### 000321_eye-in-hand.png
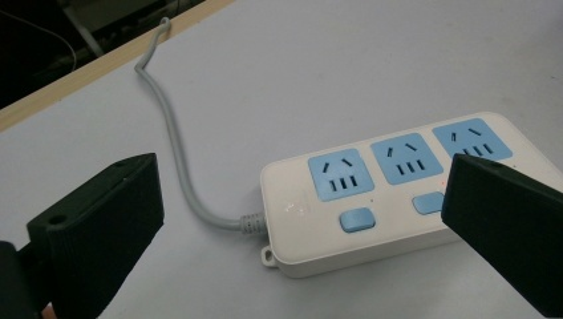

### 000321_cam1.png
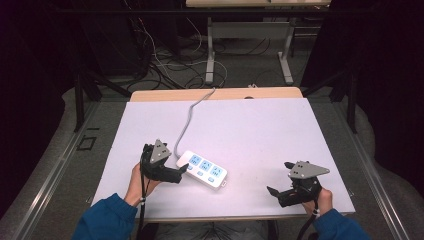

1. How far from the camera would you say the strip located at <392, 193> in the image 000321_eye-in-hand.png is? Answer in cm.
It's roughly 16.5 centimeters from the lens.
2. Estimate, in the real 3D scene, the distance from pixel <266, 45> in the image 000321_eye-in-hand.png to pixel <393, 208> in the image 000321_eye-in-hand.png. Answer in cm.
The distance is about 24.7 centimeters.
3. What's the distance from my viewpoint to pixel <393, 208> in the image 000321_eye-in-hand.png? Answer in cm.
About 16.0 centimeters.
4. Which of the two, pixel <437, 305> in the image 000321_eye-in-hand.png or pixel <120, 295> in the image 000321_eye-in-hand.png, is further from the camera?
Pixel <120, 295> in the image 000321_eye-in-hand.png, I'd say.
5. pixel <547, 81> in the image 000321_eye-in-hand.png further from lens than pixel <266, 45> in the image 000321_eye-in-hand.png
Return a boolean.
False
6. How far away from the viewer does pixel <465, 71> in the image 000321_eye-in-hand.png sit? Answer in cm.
Roughly 25.7 centimeters.
